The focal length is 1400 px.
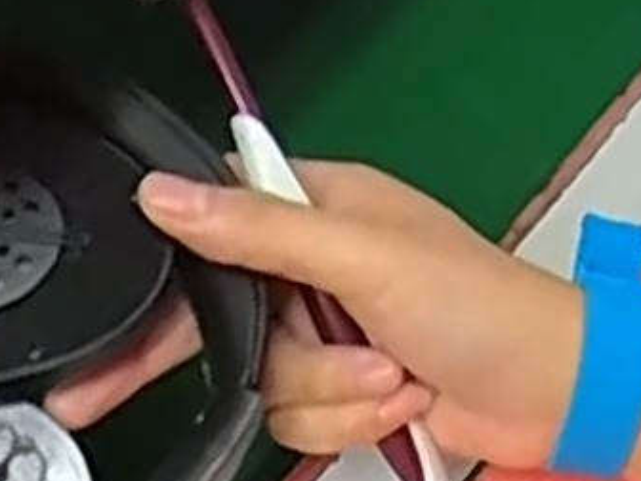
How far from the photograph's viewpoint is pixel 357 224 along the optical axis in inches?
13.62

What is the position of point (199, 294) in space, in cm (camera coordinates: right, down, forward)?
(-3.0, 1.4, 35.9)

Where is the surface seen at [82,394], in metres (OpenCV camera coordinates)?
(-0.057, 0.037, 0.353)

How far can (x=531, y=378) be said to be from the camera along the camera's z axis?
1.139ft

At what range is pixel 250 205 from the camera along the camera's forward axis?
1.127 feet

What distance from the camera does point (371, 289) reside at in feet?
1.116

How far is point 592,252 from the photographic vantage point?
1.233 feet

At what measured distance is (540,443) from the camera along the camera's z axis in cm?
36.0

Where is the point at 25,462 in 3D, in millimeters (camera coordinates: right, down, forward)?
(-69, 53, 347)

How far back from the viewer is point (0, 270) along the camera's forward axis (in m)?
0.338

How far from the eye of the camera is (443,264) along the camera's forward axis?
13.53 inches

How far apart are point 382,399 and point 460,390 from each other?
0.020 m

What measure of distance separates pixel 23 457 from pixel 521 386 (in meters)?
0.121

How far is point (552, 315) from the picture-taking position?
35.2 centimetres
